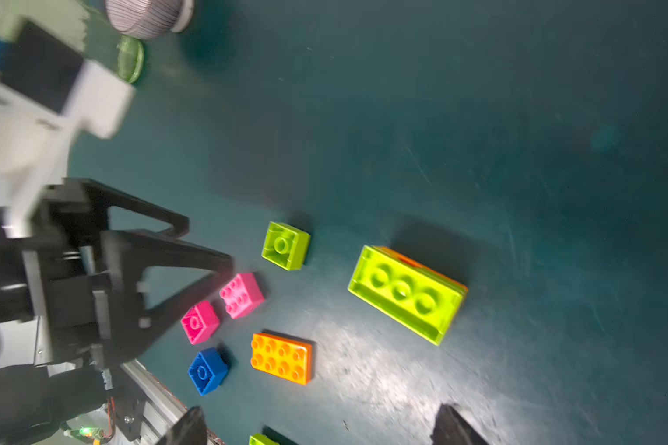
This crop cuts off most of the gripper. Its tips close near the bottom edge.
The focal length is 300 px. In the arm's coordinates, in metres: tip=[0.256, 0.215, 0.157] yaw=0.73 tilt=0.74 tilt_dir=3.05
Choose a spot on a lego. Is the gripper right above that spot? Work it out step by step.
Lego: at (418, 296)
Where the gripper would land: (421, 339)
Error right in the image ≈ 0.007 m
Error up in the image ≈ 0.032 m
Image right, in the arm's axes = (cos(yaw), sin(yaw)) = (cos(0.73), sin(0.73)) = (0.745, 0.667)
Image up, in the arm's axes = (-sin(yaw), cos(yaw)) = (-0.667, 0.745)
Move = error right × image right + error up × image up = 0.007 × (0.745, 0.667) + 0.032 × (-0.667, 0.745) = (-0.016, 0.029) m
New position = tip + move = (0.256, 0.215) + (-0.016, 0.029) = (0.240, 0.244) m
Length of the move = √((-0.016)² + 0.029²) = 0.033 m
Lined up (within 0.02 m)? 0.033 ≥ 0.02, so no
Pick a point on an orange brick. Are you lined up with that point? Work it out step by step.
Orange brick: at (281, 358)
Where the gripper would land: (421, 339)
Error right in the image ≈ -0.124 m
Error up in the image ≈ -0.030 m
Image right, in the arm's axes = (cos(yaw), sin(yaw)) = (cos(0.73), sin(0.73)) = (0.745, 0.667)
Image up, in the arm's axes = (-sin(yaw), cos(yaw)) = (-0.667, 0.745)
Move = error right × image right + error up × image up = -0.124 × (0.745, 0.667) + (-0.030) × (-0.667, 0.745) = (-0.072, -0.105) m
New position = tip + move = (0.256, 0.215) + (-0.072, -0.105) = (0.184, 0.110) m
Length of the move = √((-0.072)² + (-0.105)²) = 0.127 m
Lined up (within 0.02 m)? 0.127 ≥ 0.02, so no
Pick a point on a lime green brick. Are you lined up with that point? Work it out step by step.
Lime green brick: at (286, 241)
Where the gripper would land: (421, 339)
Error right in the image ≈ -0.112 m
Error up in the image ≈ 0.072 m
Image right, in the arm's axes = (cos(yaw), sin(yaw)) = (cos(0.73), sin(0.73)) = (0.745, 0.667)
Image up, in the arm's axes = (-sin(yaw), cos(yaw)) = (-0.667, 0.745)
Move = error right × image right + error up × image up = -0.112 × (0.745, 0.667) + 0.072 × (-0.667, 0.745) = (-0.131, -0.021) m
New position = tip + move = (0.256, 0.215) + (-0.131, -0.021) = (0.125, 0.194) m
Length of the move = √((-0.131)² + (-0.021)²) = 0.133 m
Lined up (within 0.02 m)? 0.133 ≥ 0.02, so no
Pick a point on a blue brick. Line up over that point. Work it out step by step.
Blue brick: at (208, 370)
Where the gripper would land: (421, 339)
Error right in the image ≈ -0.218 m
Error up in the image ≈ -0.055 m
Image right, in the arm's axes = (cos(yaw), sin(yaw)) = (cos(0.73), sin(0.73)) = (0.745, 0.667)
Image up, in the arm's axes = (-sin(yaw), cos(yaw)) = (-0.667, 0.745)
Move = error right × image right + error up × image up = -0.218 × (0.745, 0.667) + (-0.055) × (-0.667, 0.745) = (-0.126, -0.186) m
New position = tip + move = (0.256, 0.215) + (-0.126, -0.186) = (0.130, 0.029) m
Length of the move = √((-0.126)² + (-0.186)²) = 0.225 m
Lined up already (within 0.02 m)? 0.225 ≥ 0.02, so no
